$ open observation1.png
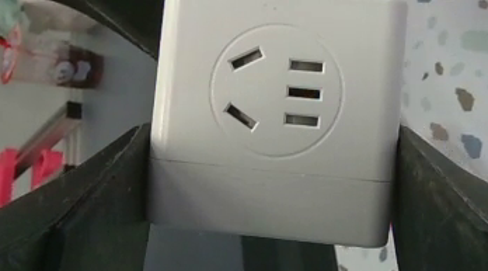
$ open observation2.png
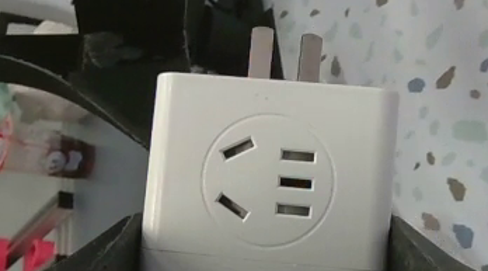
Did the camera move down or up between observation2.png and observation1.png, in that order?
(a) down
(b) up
a

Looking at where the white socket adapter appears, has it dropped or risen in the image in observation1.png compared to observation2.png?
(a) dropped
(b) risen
b

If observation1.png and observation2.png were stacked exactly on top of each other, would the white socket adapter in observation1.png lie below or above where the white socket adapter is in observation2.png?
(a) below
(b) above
b

